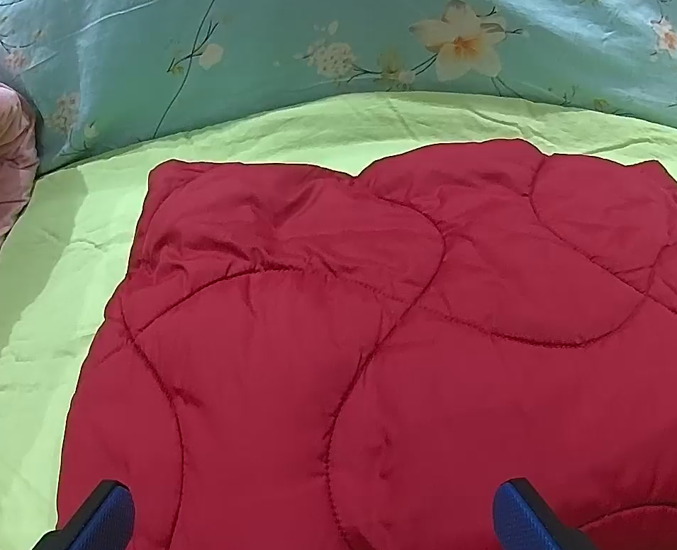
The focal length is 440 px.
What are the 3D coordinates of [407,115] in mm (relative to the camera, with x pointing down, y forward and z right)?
(-168, 439, 74)

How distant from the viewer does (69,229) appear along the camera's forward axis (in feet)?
1.741

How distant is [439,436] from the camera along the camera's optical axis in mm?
168

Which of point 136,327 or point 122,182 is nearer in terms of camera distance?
point 136,327

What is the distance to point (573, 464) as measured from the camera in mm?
146

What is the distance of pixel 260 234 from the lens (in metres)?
0.290

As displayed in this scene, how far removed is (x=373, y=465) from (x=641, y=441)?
4.70 inches

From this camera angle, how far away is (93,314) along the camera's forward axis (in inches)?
16.62

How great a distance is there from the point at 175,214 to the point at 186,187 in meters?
0.033

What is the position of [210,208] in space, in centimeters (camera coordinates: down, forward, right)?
(-4.9, 30.1, -8.9)

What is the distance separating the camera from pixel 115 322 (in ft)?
0.852

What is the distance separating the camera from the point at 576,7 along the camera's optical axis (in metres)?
0.342

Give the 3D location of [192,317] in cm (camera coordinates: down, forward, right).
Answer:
(2.3, 24.7, -8.5)

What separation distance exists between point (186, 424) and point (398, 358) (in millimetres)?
108

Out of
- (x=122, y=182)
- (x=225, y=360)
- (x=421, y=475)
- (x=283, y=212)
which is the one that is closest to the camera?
(x=421, y=475)

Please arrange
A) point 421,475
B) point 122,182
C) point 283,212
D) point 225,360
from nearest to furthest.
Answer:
point 421,475 < point 225,360 < point 283,212 < point 122,182

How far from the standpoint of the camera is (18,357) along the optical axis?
39.3 cm

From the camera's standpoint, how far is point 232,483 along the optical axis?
0.546 feet

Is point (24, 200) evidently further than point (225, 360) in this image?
Yes

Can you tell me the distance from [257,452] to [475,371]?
0.345ft

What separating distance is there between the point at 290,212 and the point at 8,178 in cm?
58.9

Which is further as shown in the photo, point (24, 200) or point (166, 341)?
point (24, 200)

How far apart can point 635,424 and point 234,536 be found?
181mm
